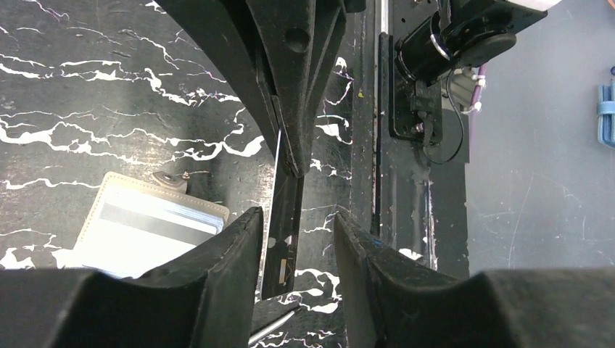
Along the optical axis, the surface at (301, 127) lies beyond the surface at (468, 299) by 10 cm.
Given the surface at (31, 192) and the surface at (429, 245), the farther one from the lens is the surface at (429, 245).
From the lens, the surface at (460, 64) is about 31 cm away.
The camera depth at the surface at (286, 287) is 14 cm.
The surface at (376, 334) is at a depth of 6 cm.
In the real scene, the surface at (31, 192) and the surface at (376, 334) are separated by 28 cm, point to point.
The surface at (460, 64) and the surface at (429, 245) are 19 cm apart.
